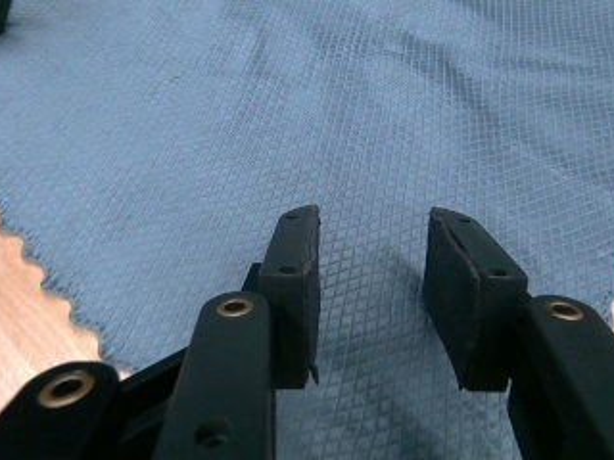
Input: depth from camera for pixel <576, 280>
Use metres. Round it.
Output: Pixel <576, 280> sits about 0.11 metres away.
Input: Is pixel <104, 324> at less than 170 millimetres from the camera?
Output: Yes.
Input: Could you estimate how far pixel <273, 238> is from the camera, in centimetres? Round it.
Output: I'd say 8 centimetres.
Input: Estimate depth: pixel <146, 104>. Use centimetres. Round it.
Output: Around 15 centimetres.
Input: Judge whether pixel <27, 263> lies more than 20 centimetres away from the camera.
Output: No.
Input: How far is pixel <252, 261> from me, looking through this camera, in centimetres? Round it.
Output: The depth is 12 centimetres.
